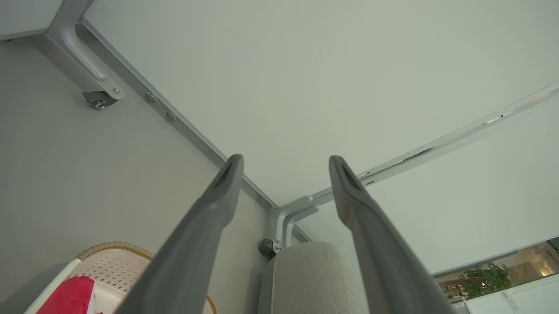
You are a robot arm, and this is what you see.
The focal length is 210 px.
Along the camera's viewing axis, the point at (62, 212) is 38.5 cm out.
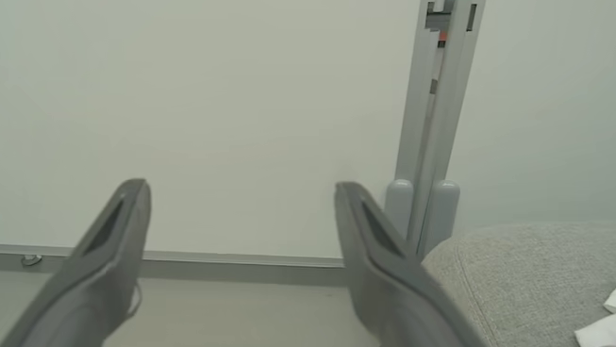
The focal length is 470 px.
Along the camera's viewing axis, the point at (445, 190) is 71.8 cm out.
